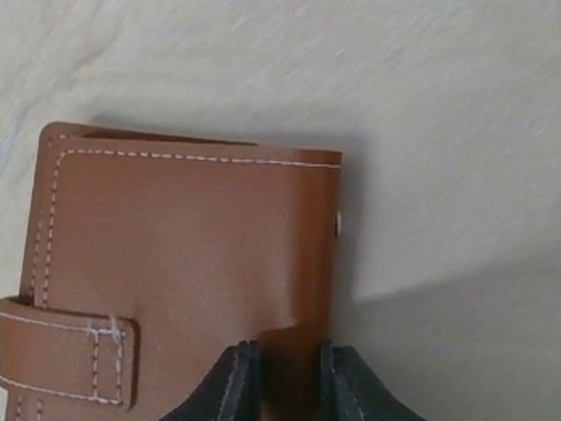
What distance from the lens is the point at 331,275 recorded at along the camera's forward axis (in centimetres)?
15.1

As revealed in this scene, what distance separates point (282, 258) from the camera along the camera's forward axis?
147 millimetres

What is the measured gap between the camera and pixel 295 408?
5.71 inches

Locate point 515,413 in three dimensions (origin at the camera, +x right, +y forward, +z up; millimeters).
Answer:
(47, 137, -40)

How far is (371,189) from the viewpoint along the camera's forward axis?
0.497ft

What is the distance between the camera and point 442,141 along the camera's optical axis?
0.477 ft

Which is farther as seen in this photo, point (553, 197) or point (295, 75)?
point (295, 75)

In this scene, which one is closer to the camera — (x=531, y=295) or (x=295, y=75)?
(x=531, y=295)

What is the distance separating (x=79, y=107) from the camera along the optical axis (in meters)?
0.186

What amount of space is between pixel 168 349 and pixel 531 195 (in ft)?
0.275

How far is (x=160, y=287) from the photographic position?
0.157 meters

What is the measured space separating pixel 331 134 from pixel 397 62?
0.070ft

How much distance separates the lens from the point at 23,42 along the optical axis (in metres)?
0.195

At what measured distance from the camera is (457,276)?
0.469ft

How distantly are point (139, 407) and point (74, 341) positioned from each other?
0.072 feet

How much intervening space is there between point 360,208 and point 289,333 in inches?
1.21

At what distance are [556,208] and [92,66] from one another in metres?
0.120

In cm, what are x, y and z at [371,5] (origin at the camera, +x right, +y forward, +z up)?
(2.0, 15.3, 4.5)

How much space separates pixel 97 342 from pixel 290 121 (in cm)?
6.7

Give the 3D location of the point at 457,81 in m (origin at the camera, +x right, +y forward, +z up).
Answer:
(0.037, 0.144, 0.027)

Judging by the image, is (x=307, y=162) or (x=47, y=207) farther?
(x=47, y=207)
